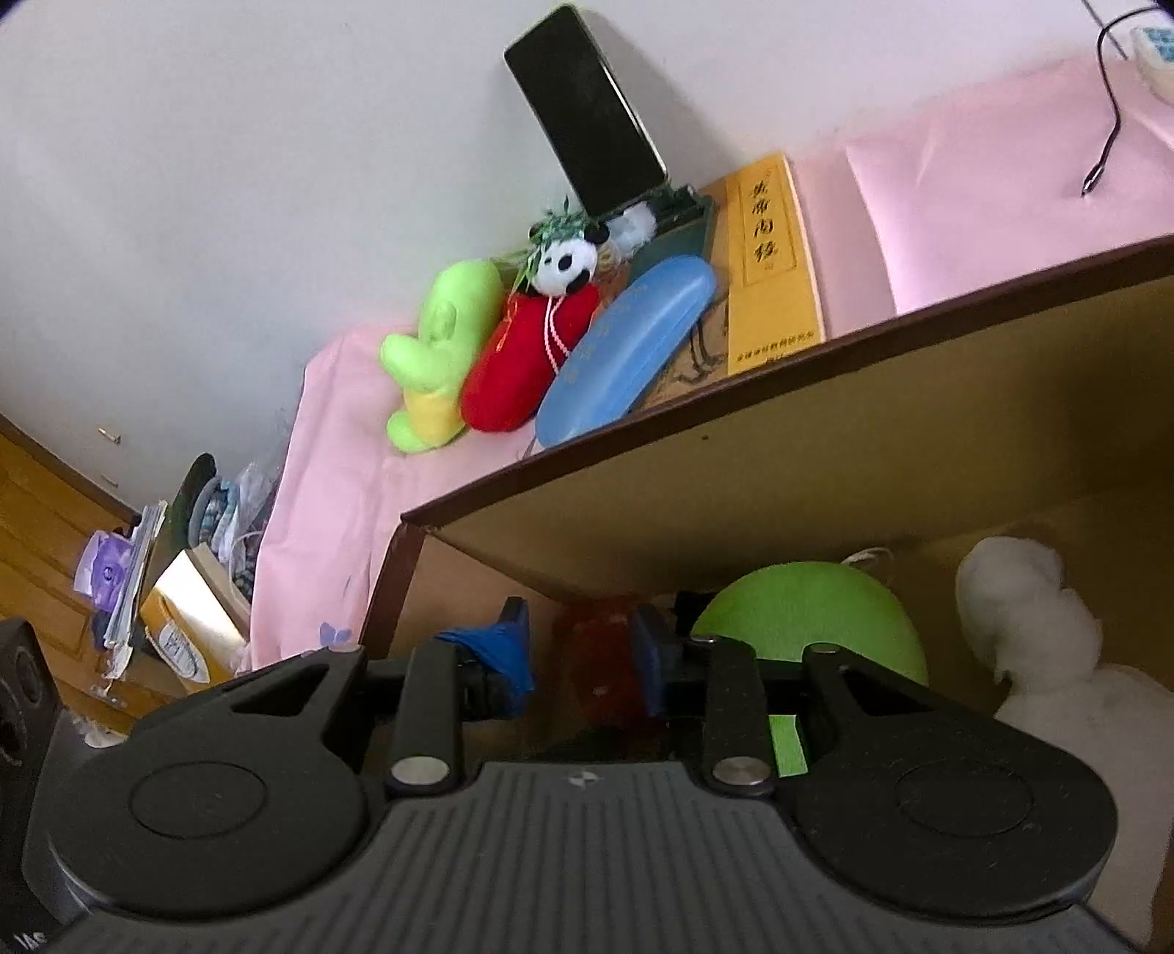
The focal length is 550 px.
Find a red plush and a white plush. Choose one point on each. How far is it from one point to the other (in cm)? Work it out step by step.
Red plush: at (503, 392), depth: about 40.9 cm
White plush: at (1029, 627), depth: about 10.4 cm
Difference in the image plane: about 20.7 cm
Depth difference = 40.9 - 10.4 = 30.5 cm
Distance = sqrt(difference in the image plane^2 + depth difference^2) = sqrt(20.7^2 + 30.5^2) = 36.9 cm
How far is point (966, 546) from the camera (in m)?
0.16
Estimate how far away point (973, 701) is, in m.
0.14
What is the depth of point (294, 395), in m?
0.78
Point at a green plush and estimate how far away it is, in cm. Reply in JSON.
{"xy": [430, 365], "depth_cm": 42.3}
